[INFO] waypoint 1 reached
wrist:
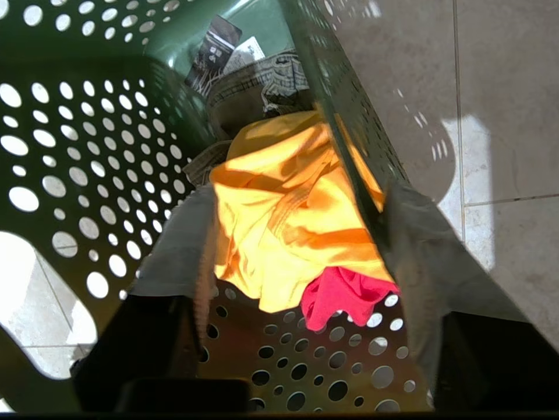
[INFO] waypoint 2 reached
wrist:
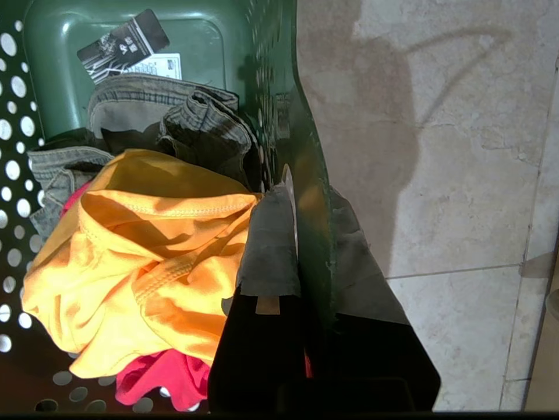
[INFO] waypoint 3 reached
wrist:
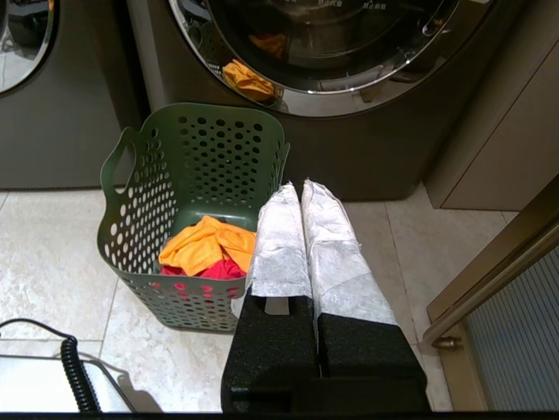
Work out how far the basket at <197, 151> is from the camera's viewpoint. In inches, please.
33.9 in.
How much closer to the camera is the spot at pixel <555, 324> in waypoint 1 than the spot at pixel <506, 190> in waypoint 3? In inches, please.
19.9 in.
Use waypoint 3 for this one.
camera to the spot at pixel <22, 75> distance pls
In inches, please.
27.9 in.
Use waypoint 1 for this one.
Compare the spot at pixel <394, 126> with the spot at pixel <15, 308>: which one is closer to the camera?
The spot at pixel <394, 126>.
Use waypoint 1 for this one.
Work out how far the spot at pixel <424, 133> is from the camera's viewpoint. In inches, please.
18.3 in.
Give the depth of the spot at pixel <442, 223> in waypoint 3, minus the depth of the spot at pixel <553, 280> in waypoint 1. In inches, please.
22.1 in.
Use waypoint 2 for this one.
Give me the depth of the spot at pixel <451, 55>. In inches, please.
17.6 in.
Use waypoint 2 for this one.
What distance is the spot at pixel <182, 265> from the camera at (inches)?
9.9 in.
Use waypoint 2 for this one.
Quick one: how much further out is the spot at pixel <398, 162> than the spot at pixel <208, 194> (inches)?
7.7 in.
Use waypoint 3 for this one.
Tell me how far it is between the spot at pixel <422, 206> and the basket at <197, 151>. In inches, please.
25.7 in.
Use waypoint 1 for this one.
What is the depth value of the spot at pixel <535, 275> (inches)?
19.5 in.
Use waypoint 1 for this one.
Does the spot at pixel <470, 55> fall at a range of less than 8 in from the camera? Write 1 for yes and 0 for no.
0
